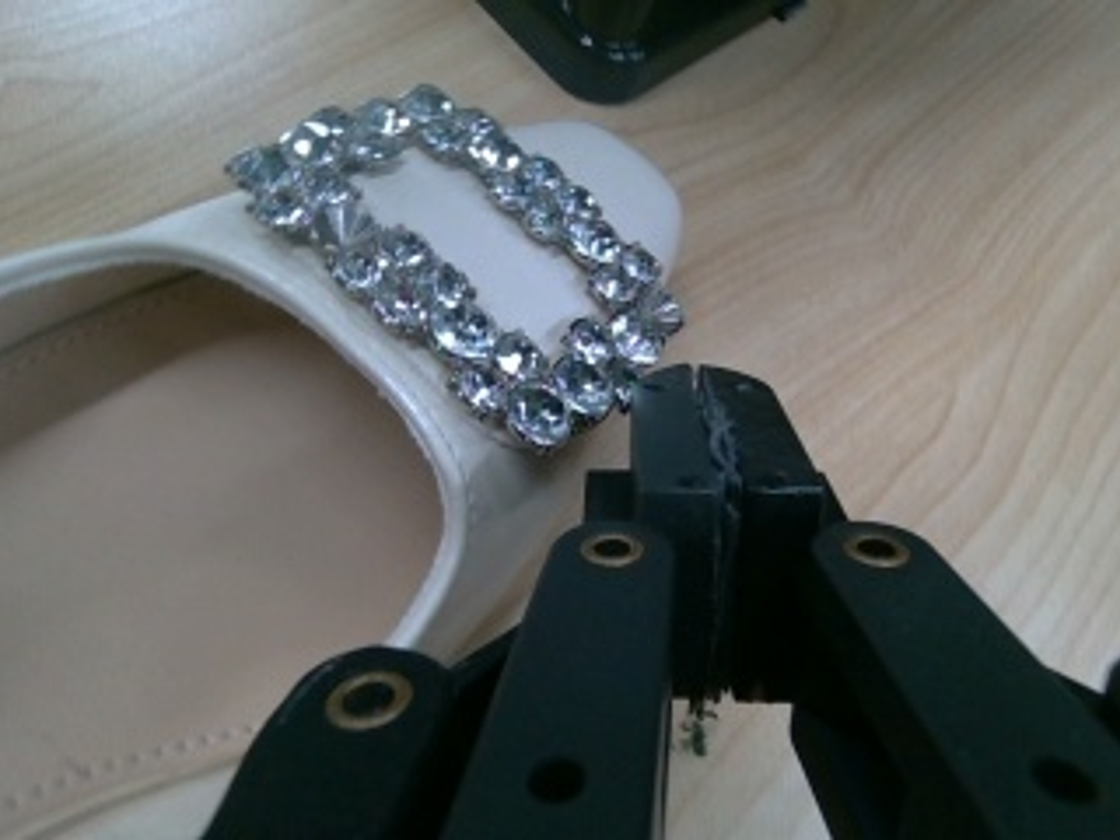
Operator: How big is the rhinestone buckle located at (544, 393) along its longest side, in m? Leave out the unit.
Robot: 0.058
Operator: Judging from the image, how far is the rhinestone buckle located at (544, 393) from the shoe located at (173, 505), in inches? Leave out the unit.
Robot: 2.6
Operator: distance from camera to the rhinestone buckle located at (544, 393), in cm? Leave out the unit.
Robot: 9.6
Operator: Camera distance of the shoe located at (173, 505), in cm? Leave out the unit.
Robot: 11.7
